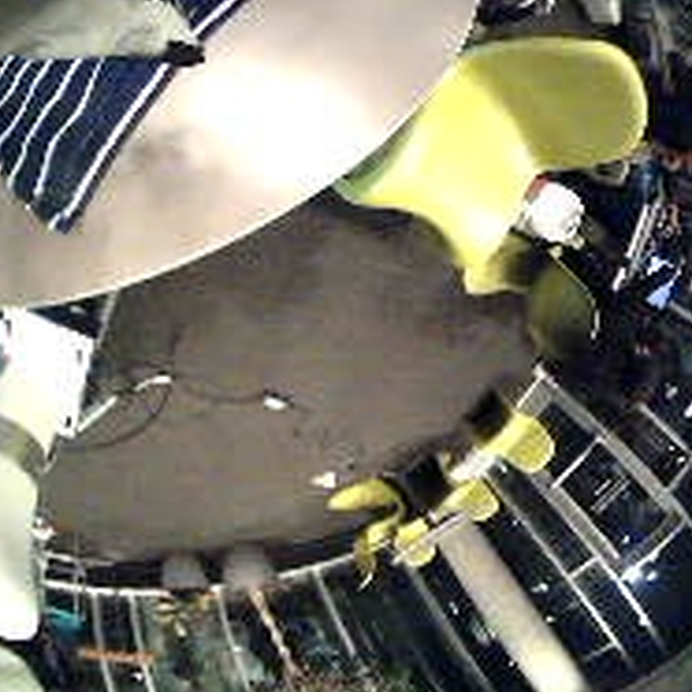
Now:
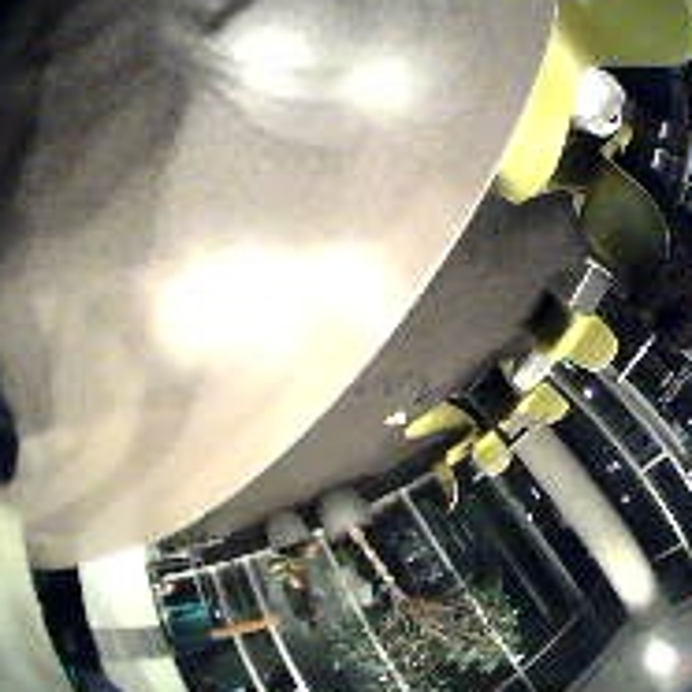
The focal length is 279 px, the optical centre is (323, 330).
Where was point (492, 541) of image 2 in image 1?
[403, 638]
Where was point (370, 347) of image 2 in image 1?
[329, 169]
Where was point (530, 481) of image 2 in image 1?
[451, 578]
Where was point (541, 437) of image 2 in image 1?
[468, 534]
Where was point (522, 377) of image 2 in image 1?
[457, 472]
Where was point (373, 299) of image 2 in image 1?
[334, 146]
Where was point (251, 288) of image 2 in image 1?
[303, 118]
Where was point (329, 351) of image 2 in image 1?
[314, 158]
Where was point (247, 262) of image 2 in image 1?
[306, 111]
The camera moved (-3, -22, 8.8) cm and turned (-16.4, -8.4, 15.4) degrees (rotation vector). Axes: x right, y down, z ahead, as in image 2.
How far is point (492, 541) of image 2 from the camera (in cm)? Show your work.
Same point in image 1: (403, 638)
Lens distortion: too large to triangulate
Depth ~ 308.2 cm
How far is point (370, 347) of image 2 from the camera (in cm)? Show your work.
Same point in image 1: (329, 169)
Lens distortion: too large to triangulate
Depth ~ 10.2 cm
